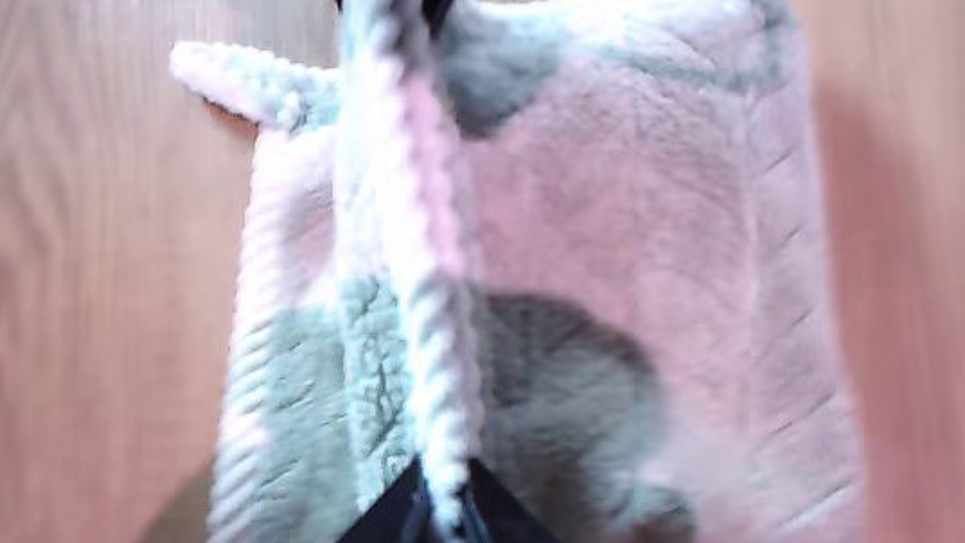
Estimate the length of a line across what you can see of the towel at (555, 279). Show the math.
Real size ≈ 14.9 cm
Opposite edges: (237, 303), (825, 259)
Size in the image = √((825 − 237)² + (303 − 259)²) = 590 px
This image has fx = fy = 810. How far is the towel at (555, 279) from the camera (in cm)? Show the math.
Distance from the camera = focal length × real size ÷ size in the image = 810 × 14.9 ÷ 590 = 20.5 cm
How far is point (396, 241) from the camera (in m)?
0.134
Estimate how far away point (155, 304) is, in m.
0.240
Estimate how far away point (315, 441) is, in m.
0.205
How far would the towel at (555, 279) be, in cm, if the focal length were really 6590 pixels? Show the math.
Distance from the camera = focal length × real size ÷ size in the image = 6590 × 14.9 ÷ 590 = 166.4 cm
